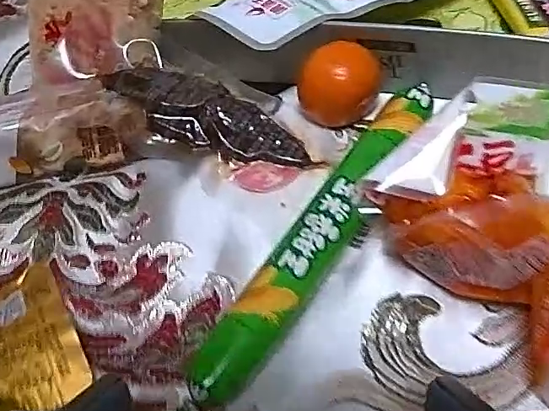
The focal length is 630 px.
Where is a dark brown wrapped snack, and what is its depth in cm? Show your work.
Pixel: (212, 115)
Edge pixels: (196, 149), (222, 84)
Size in the image = √((222 − 196)² + (149 − 84)²) = 70 px
Actual size ≈ 2.6 cm
Depth = focal length × actual size ÷ size in the image = 630 × 2.6 ÷ 70 = 23.4 cm
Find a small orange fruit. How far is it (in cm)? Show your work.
Pixel: (340, 82)
Edge pixels: (318, 124), (358, 43)
Size in the image = √((358 − 318)² + (124 − 43)²) = 90 px
Actual size ≈ 3.4 cm
Depth = focal length × actual size ÷ size in the image = 630 × 3.4 ÷ 90 = 23.8 cm
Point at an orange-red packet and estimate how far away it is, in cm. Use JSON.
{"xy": [515, 246], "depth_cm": 15.2}
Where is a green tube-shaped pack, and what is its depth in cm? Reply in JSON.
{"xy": [304, 246], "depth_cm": 19.2}
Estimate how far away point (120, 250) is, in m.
0.214
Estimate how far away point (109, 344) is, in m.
0.194
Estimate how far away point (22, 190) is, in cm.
23.3
